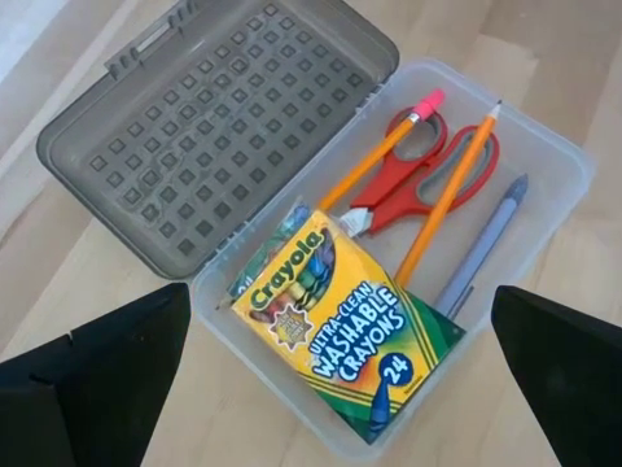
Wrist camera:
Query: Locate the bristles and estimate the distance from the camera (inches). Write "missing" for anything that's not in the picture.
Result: missing
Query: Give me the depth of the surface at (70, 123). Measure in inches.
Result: I'd estimate 10.5 in.
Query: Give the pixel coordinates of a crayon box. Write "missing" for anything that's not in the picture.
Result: (337, 331)
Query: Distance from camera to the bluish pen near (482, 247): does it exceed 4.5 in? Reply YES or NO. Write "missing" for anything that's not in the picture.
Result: YES
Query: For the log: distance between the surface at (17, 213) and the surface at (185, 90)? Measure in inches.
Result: The distance is about 5.9 in.
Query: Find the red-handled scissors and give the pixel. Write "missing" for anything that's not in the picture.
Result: (407, 175)
